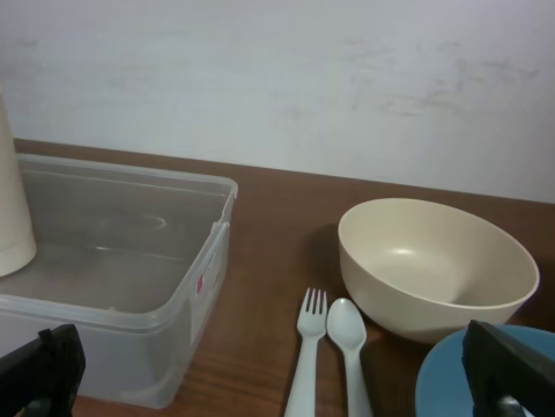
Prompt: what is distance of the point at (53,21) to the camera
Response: 22.8 inches

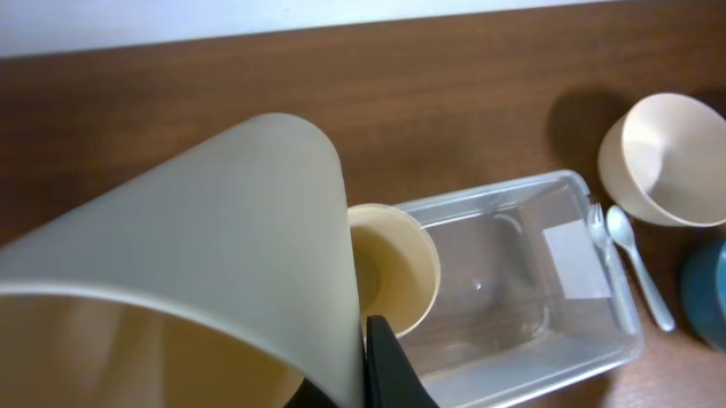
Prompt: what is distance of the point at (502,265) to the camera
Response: 17.4 inches

